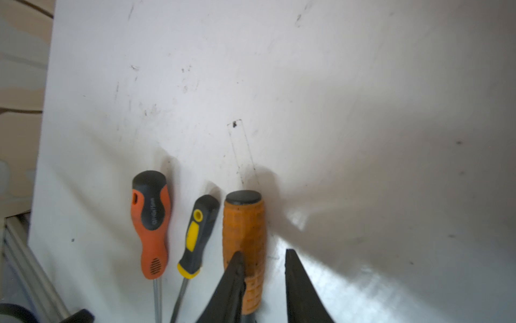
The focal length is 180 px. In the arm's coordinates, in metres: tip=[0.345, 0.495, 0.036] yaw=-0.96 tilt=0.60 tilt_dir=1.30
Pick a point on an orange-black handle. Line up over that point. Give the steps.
Orange-black handle: pixel (151, 199)
Going straight down, the gripper lands at: (264, 257)
Offset right in the image ≈ -0.091 m
Offset up in the image ≈ 0.021 m
Image right, in the arm's axes = (cos(yaw), sin(yaw)) = (cos(-0.96), sin(-0.96)) = (0.574, -0.819)
Image up, in the arm's axes = (-sin(yaw), cos(yaw)) = (0.819, 0.574)
Move = offset right * image right + offset up * image up = -0.091 * (0.574, -0.819) + 0.021 * (0.819, 0.574) = (-0.035, 0.087) m
New position = tip + move = (0.345, 0.495) + (-0.035, 0.087) = (0.310, 0.582) m
Length of the move = sqrt((-0.035)^2 + 0.087^2) = 0.094 m
Lined up before moving (within 0.02 m)? 0.094 >= 0.02, so no
